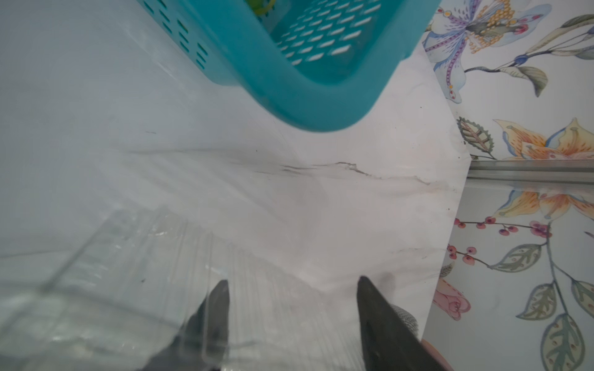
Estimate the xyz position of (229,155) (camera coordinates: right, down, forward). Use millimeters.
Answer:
(-45, -16, 154)

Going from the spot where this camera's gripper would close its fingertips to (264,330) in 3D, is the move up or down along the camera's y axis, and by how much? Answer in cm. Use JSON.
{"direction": "down", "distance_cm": 6.9}

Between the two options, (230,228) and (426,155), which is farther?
(426,155)

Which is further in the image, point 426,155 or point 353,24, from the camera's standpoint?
point 426,155

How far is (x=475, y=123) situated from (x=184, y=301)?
473 millimetres

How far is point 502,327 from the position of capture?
34.0cm

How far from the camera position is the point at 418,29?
0.299 ft

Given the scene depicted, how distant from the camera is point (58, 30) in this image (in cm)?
10.3

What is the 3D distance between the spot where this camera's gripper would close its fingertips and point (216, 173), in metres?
0.093

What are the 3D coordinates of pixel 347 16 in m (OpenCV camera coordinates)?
(0.030, -0.079, 0.109)

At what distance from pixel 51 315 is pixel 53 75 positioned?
0.370 feet

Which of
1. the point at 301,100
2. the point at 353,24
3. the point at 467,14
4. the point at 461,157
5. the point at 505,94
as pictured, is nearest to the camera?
the point at 301,100

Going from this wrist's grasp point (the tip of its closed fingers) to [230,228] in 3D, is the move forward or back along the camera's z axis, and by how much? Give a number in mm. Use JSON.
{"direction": "forward", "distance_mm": 61}

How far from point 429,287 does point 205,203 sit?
0.396 m

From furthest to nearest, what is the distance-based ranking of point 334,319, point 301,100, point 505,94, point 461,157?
point 461,157 → point 505,94 → point 334,319 → point 301,100

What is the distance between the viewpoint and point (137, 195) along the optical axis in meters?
0.124

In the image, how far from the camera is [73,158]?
4.26 inches

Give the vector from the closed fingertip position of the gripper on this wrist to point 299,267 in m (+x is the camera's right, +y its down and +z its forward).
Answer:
(0.007, 0.027, 0.099)

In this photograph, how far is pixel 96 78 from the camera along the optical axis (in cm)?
11.2

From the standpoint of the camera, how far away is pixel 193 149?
140mm

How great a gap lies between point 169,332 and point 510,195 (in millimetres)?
592

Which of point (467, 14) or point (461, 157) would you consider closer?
point (467, 14)

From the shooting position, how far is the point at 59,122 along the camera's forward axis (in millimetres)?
105

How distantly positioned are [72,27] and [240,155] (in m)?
0.106

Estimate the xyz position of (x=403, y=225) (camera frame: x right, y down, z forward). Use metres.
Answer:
(0.162, 0.063, 0.297)

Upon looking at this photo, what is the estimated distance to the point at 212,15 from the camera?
0.048 meters

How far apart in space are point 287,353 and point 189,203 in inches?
6.18
